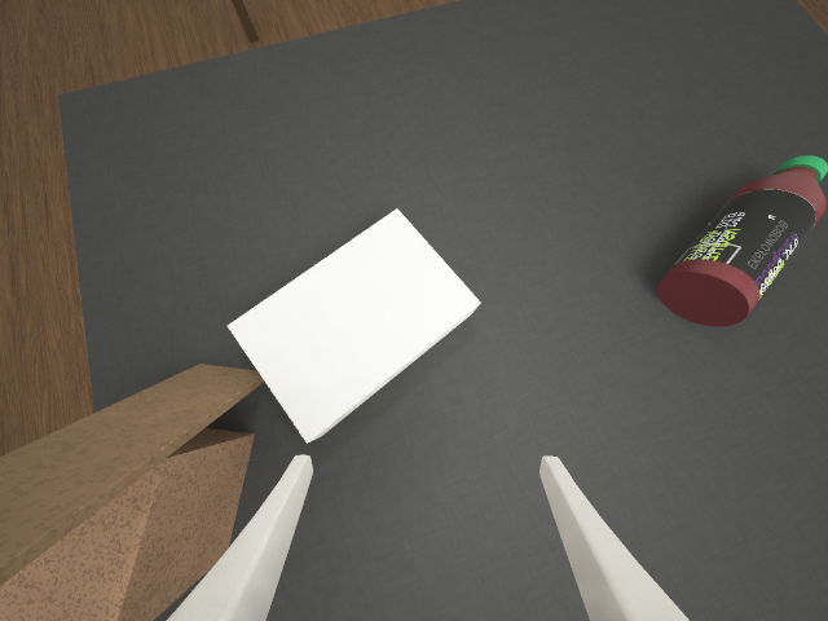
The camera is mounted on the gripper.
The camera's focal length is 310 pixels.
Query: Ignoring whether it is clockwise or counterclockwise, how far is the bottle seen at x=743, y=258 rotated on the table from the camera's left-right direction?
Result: 45°
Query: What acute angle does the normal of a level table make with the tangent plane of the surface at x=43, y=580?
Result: 90°
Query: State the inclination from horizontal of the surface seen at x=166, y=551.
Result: 90°
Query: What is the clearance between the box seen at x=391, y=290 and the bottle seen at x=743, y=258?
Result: 0.159 meters
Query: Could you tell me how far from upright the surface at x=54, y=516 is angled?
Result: 24°
